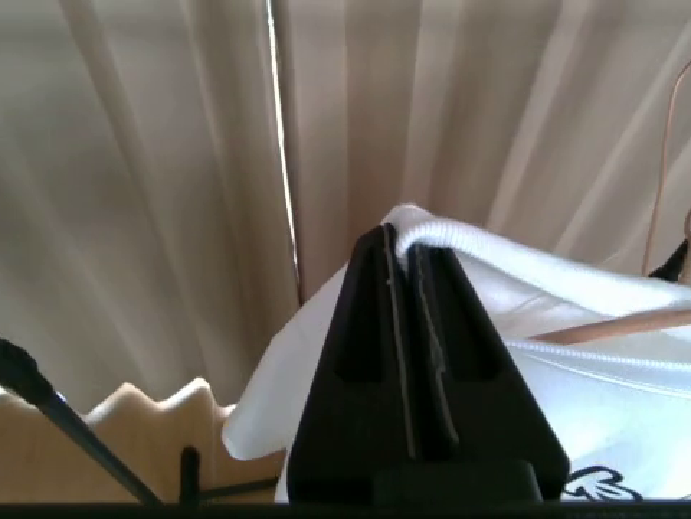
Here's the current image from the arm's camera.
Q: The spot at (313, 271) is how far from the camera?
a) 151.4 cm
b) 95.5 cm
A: b
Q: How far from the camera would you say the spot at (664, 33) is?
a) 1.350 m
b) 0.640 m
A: b
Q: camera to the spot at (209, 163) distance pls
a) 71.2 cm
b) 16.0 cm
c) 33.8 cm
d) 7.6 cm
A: a
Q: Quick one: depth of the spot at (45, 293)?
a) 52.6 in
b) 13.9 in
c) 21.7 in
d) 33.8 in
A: d
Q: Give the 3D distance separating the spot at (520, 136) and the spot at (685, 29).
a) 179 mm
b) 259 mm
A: b
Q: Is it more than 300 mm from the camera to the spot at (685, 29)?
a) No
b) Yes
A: b
